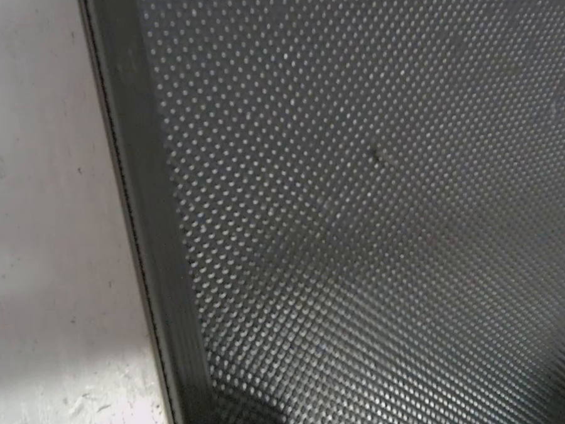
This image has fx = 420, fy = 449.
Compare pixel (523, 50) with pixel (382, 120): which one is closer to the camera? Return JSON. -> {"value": "pixel (382, 120)"}
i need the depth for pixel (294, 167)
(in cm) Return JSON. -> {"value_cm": 10.2}
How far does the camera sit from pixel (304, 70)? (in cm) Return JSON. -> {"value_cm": 10.0}
